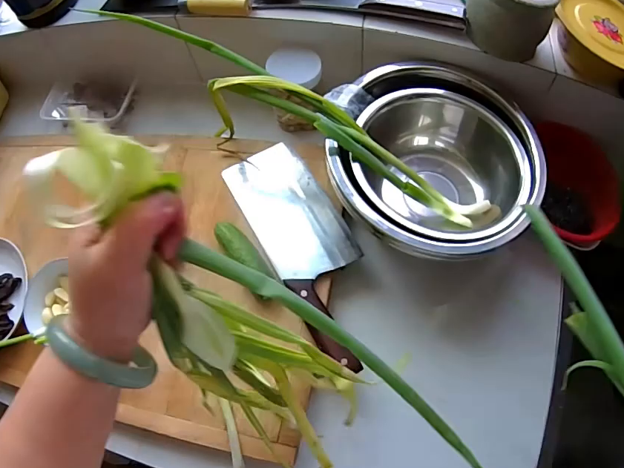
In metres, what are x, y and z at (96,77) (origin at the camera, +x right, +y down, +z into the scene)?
(-0.372, -0.295, 0.724)

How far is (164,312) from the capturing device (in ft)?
0.857

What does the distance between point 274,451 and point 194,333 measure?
27.3cm

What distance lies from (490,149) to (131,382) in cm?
48.4

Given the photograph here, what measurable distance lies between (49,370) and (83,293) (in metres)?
0.059

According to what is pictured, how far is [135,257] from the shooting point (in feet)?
0.698

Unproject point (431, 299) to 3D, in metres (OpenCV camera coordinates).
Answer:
(0.145, 0.075, 0.532)

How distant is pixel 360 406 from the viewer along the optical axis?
1.566ft

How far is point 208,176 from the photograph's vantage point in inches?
23.14

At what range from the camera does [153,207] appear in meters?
0.218

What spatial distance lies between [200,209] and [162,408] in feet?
0.843

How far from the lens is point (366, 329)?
529mm

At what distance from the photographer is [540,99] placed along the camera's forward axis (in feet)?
1.725

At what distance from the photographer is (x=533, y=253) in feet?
1.745

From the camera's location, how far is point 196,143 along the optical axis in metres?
0.605

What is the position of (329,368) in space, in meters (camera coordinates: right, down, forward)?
(0.015, 0.103, 0.342)
